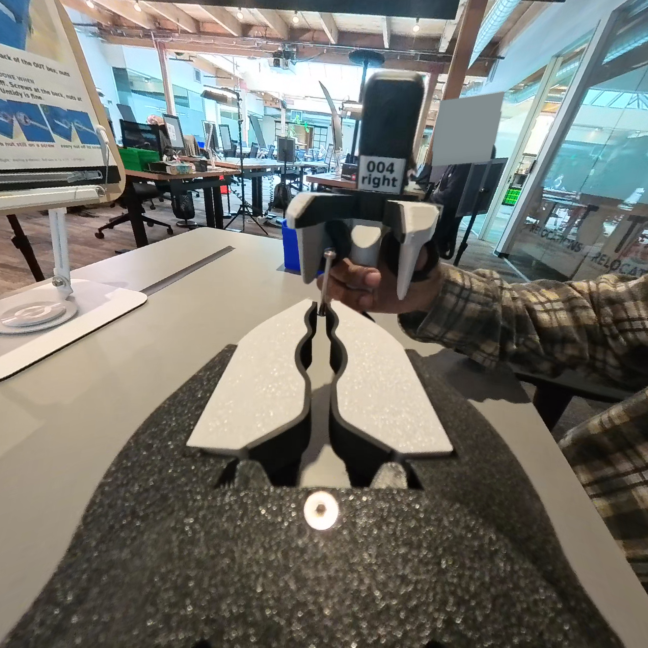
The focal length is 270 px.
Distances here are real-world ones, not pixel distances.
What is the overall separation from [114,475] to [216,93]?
349.0 cm

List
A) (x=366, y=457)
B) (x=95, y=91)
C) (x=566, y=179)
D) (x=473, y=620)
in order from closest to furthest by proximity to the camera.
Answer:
1. (x=473, y=620)
2. (x=366, y=457)
3. (x=95, y=91)
4. (x=566, y=179)

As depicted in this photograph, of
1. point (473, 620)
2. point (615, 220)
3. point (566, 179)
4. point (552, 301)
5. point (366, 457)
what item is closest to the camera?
point (473, 620)

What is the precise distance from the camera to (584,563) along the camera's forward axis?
0.199m

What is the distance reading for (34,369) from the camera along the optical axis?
294 mm

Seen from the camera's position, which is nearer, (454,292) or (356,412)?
(356,412)

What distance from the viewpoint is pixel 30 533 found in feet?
0.585

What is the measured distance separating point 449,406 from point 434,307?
9.41 inches

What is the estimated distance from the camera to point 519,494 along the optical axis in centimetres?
5.6

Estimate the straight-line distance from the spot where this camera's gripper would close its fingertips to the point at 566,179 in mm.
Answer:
4254

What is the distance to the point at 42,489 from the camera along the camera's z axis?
0.656 feet

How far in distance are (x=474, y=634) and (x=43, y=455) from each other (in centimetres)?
31.4

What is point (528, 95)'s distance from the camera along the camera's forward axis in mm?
4288

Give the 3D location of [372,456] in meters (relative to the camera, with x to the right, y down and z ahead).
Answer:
(0.012, 0.033, 0.068)

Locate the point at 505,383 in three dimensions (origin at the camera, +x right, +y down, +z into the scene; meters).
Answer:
(0.243, 0.080, 0.364)

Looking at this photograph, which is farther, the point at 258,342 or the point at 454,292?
the point at 454,292

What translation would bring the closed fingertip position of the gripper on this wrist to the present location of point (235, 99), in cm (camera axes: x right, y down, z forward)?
(-86.0, -216.3, 248.7)

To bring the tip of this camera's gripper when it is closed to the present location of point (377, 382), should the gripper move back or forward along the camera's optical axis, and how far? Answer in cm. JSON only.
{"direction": "back", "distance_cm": 6.2}

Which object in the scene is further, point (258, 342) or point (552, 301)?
point (552, 301)

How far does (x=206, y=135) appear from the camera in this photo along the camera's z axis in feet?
10.294

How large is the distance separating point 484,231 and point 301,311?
5.630 meters

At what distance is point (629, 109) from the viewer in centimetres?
243.4

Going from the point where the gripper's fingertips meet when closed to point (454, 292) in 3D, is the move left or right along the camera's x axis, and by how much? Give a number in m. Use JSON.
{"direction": "right", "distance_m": 0.141}

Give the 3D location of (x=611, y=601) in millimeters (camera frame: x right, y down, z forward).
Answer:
(193, 186, 182)

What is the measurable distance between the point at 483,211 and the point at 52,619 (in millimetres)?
2069

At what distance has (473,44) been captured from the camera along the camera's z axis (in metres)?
2.921

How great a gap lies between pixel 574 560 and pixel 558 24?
6012 mm
